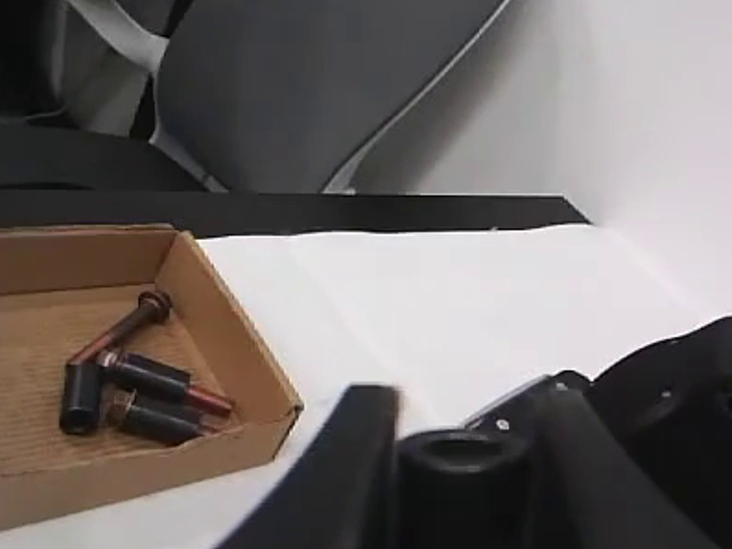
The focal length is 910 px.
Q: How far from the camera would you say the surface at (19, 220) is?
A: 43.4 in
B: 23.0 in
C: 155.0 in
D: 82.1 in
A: B
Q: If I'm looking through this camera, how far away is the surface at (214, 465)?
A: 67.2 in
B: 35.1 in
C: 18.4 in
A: C
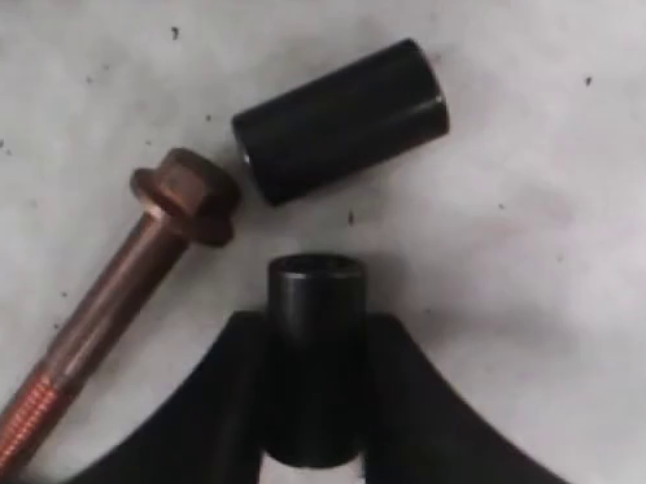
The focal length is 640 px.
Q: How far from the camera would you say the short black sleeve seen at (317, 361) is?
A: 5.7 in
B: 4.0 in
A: B
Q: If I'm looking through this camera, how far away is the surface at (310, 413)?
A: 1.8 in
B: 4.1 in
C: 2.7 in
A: B
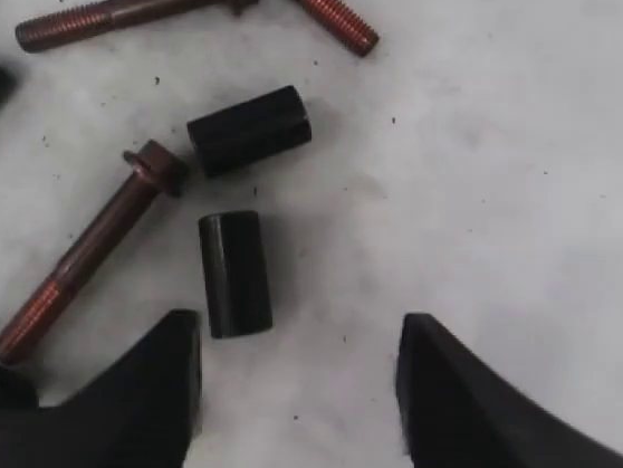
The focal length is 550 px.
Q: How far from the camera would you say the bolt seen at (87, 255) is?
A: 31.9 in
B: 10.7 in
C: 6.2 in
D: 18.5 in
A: C
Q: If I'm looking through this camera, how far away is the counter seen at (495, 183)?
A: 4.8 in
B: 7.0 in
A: B
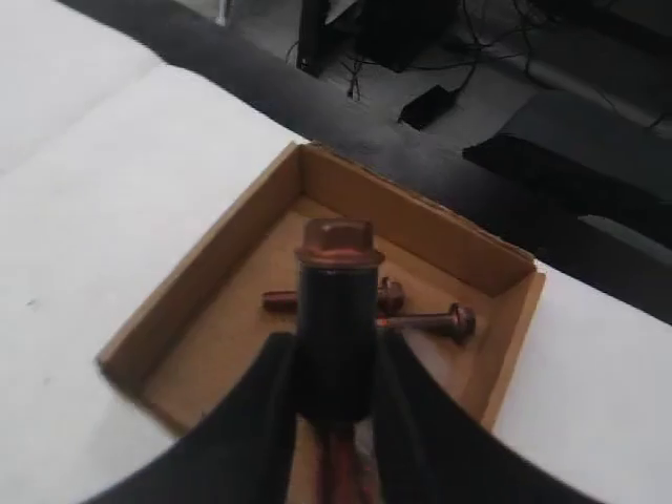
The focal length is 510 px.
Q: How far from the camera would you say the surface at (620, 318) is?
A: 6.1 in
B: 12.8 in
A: B
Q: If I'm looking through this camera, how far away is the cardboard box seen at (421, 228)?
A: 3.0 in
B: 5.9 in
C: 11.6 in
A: C
